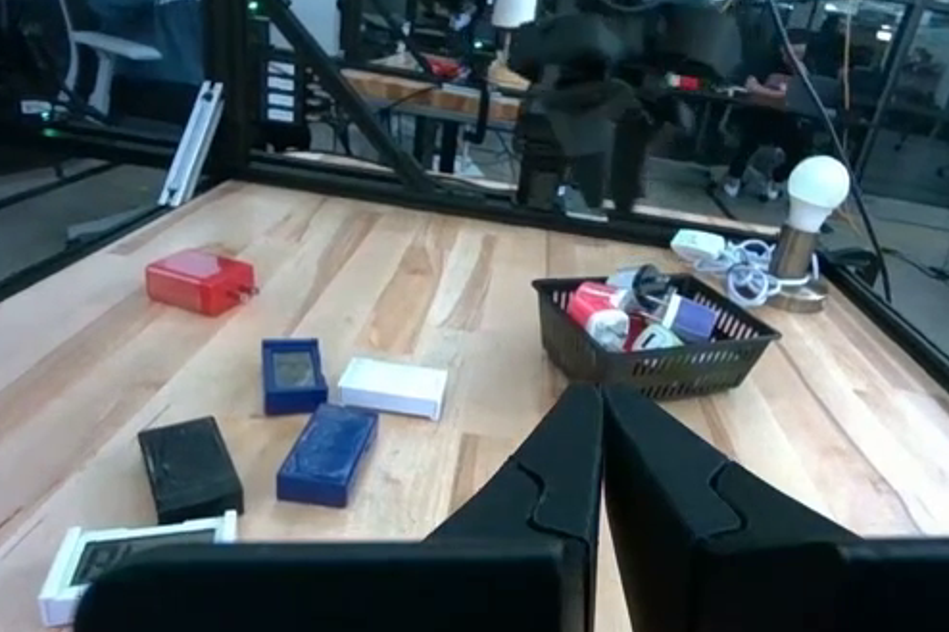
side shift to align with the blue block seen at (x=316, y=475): left 126 mm
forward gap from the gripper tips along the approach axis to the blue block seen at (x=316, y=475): 158 mm
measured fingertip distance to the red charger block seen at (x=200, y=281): 421 mm
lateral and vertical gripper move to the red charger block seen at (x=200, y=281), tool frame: left 261 mm, then down 76 mm
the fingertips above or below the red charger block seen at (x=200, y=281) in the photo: below
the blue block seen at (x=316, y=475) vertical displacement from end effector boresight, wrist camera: down 122 mm
